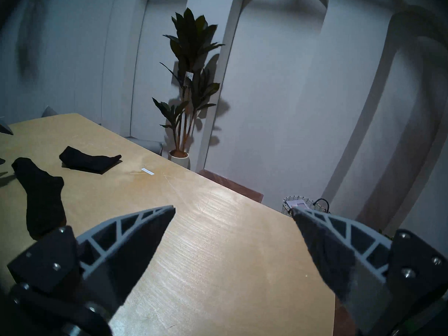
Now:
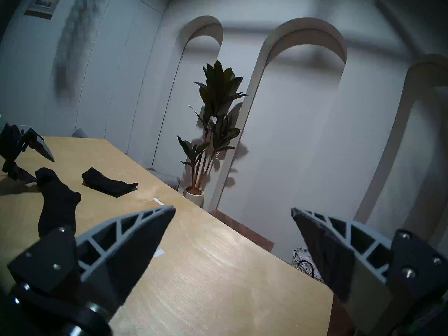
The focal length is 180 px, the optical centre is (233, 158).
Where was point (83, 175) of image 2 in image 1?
[61, 156]
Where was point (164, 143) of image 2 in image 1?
[139, 107]
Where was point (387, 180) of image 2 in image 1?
[369, 128]
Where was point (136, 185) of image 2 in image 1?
[119, 157]
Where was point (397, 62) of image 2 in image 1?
[380, 11]
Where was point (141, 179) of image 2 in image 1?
[123, 150]
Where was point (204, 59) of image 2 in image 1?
[172, 9]
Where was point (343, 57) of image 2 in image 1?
[324, 2]
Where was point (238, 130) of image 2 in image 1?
[217, 85]
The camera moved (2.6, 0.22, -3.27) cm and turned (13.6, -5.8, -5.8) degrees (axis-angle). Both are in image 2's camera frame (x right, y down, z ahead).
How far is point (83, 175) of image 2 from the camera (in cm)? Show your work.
Match in image 1: (61, 156)
Lens distortion: too large to triangulate
Depth ≈ 47.1 cm
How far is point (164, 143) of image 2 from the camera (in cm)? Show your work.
Match in image 1: (139, 107)
Lens distortion: small
Corrected for the turn = (139, 107) rotated by (-13.6, 5.8, 5.8) degrees = (167, 145)
Shift in x = 167 - 164 = 3 px, too small to triangulate
Depth ≈ 260.6 cm
